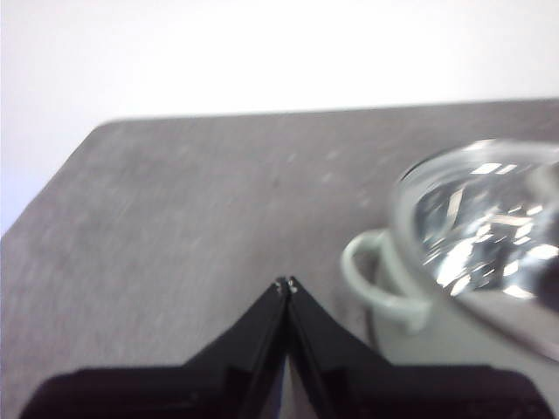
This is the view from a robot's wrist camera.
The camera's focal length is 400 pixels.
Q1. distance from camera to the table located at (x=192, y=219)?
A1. It's 50.3 cm away.

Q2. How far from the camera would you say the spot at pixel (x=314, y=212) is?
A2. 50.7 cm from the camera.

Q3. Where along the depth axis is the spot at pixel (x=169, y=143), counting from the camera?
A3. The depth is 68.6 cm.

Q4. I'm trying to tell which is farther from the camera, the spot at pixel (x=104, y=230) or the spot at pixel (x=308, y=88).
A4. It's the spot at pixel (x=308, y=88).

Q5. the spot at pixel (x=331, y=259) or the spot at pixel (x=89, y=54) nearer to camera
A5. It's the spot at pixel (x=331, y=259).

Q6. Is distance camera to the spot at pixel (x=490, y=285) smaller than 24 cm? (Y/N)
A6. N.

